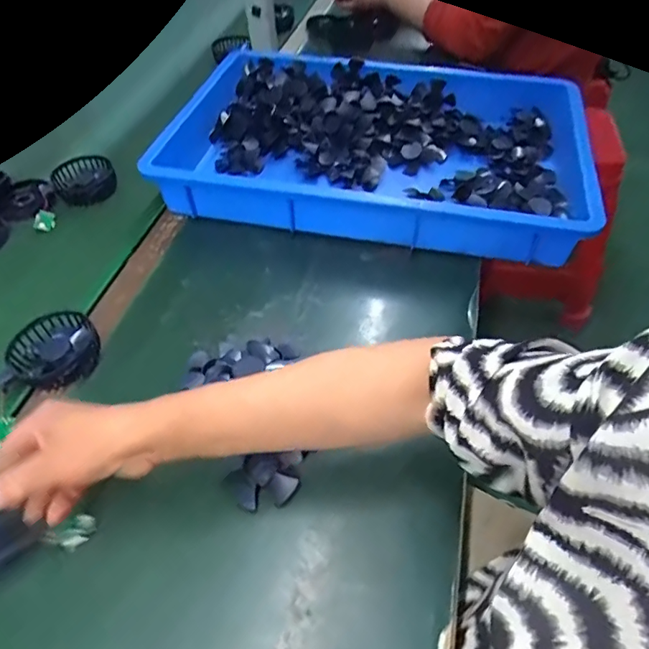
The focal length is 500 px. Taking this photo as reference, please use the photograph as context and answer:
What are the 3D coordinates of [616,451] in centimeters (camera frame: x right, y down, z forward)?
(13.3, 5.8, 22.6)

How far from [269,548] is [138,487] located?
13.0 centimetres

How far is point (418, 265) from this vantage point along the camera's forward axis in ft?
2.061

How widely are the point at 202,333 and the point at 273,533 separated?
0.242m

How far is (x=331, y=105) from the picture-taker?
0.762m

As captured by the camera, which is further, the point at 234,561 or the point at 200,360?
the point at 200,360

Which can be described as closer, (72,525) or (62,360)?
(72,525)

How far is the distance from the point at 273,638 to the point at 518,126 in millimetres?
762

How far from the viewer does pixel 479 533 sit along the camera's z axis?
0.533m

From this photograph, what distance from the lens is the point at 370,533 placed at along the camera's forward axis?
41.4cm

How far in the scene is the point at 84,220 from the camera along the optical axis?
2.237 feet

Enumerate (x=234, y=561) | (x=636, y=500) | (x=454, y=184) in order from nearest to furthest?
(x=636, y=500), (x=234, y=561), (x=454, y=184)

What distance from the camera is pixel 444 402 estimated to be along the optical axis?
347 millimetres

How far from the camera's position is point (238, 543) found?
412mm

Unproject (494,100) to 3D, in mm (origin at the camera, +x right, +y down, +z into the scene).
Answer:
(271, -357, 790)

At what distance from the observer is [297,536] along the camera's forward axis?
414 millimetres

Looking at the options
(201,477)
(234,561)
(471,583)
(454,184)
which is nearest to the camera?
(234,561)

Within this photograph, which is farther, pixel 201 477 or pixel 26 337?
pixel 26 337

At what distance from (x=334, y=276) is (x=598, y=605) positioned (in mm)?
447

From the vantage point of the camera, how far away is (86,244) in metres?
0.646

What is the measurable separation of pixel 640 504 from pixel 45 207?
75.9 centimetres

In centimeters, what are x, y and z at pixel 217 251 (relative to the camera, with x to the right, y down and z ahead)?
(-13.7, -9.3, 63.1)

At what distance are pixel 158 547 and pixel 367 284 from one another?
38.0 centimetres
